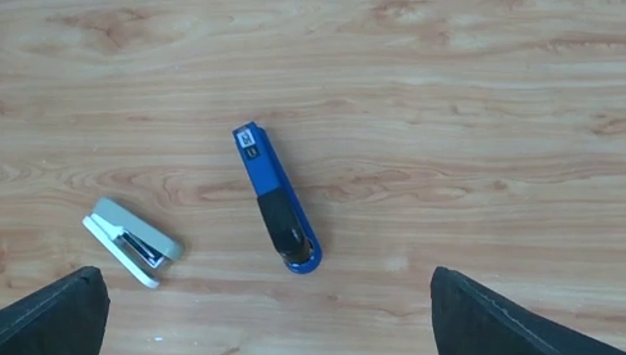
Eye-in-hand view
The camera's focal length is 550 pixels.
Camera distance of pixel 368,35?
57.8 centimeters.

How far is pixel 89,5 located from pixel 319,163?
34.4 centimeters.

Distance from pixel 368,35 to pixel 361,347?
30.9 centimeters.

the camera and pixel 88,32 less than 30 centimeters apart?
No.

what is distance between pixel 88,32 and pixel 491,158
46.6 centimeters.

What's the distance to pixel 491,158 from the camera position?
52.5 centimeters.

